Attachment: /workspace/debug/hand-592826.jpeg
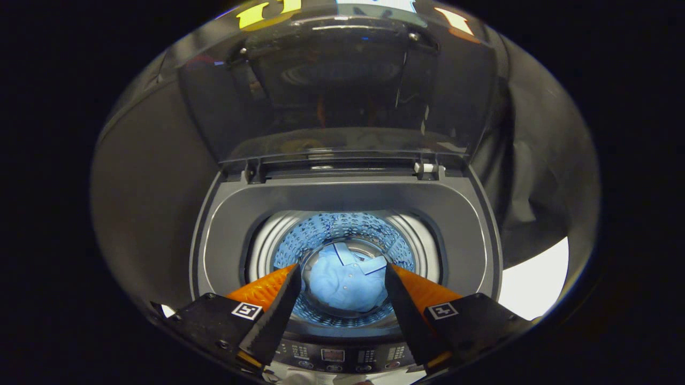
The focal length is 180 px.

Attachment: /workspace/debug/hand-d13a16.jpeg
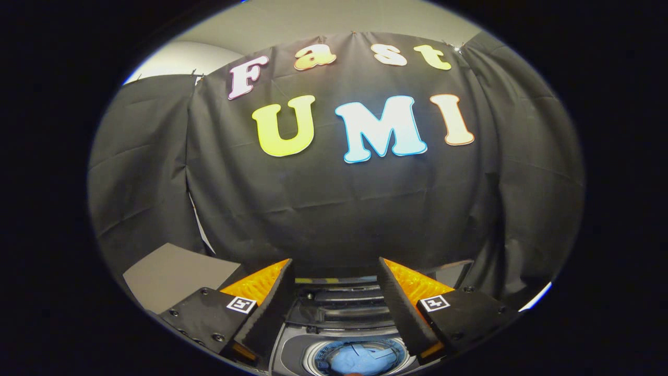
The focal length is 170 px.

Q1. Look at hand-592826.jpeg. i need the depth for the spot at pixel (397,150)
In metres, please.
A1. Its depth is about 0.195 m.

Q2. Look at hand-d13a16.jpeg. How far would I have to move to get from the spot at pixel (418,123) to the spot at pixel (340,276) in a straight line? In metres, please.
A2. Somewhere around 0.898 m.

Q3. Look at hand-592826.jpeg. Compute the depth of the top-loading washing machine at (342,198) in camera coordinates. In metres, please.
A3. Around 0.218 m.

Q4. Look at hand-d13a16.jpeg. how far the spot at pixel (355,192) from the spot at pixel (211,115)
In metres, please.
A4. Around 0.943 m, point to point.

